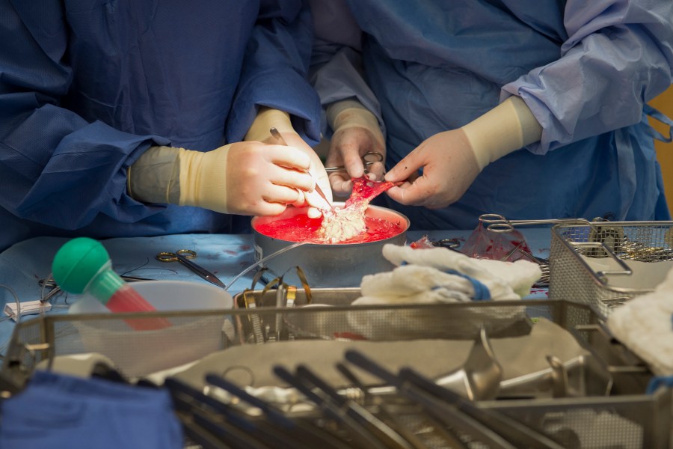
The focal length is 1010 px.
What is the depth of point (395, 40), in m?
1.41
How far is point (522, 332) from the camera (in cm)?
83.9
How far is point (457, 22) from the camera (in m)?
1.39
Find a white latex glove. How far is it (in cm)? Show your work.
Location: (222, 178)
Edges: (128, 176), (312, 178)
Span in the image = √((312 − 128)² + (178 − 176)²) = 184 px
Real span ≈ 22.6 cm
Depth = focal length × real span ÷ span in the image = 1010 × 22.6 ÷ 184 = 124.1 cm
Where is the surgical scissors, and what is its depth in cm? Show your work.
Location: (509, 225)
Edges: (479, 221), (596, 219)
Span in the image = √((596 − 479)² + (221 − 219)²) = 117 px
Real span ≈ 13.1 cm
Depth = focal length × real span ÷ span in the image = 1010 × 13.1 ÷ 117 = 113.1 cm
